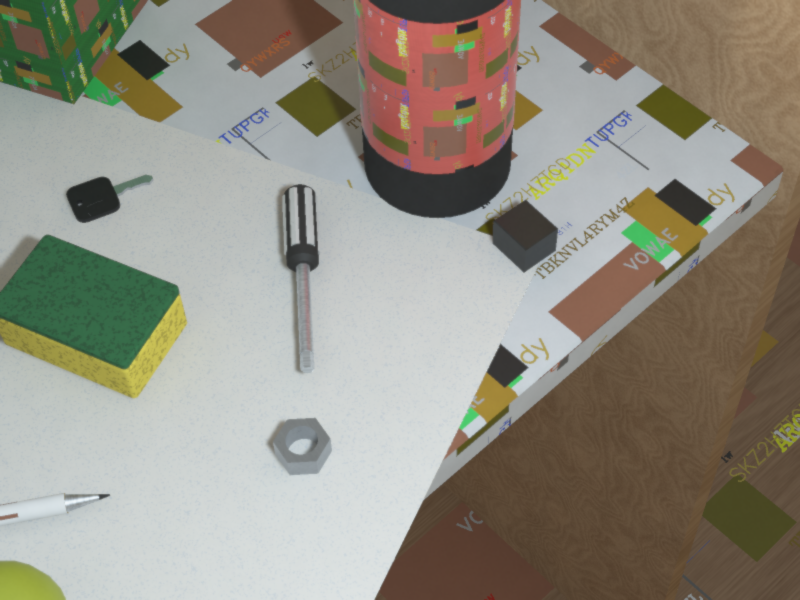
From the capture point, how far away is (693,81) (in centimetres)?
87.9

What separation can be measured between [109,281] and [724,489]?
1.016 m

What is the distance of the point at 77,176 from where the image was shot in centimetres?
87.0

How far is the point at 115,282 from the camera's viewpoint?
780 millimetres

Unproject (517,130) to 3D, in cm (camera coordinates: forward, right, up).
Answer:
(88.4, 7.1, 10.3)

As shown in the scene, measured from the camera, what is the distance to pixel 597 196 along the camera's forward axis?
853 millimetres

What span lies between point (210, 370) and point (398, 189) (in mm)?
151

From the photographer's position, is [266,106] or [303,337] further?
[266,106]

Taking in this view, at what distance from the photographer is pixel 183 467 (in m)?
0.755

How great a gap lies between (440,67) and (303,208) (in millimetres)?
131

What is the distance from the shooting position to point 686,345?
3.495ft

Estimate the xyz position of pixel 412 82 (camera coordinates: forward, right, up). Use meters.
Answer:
(0.755, 0.006, 0.113)

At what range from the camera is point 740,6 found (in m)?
0.809

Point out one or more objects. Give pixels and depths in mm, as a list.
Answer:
- key (100, 196): 856 mm
- screwdriver (302, 258): 810 mm

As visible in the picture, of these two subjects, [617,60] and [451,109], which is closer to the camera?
[451,109]

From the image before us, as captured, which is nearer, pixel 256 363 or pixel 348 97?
pixel 256 363

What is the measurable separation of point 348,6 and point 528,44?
12.1cm

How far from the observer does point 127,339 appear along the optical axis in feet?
2.488
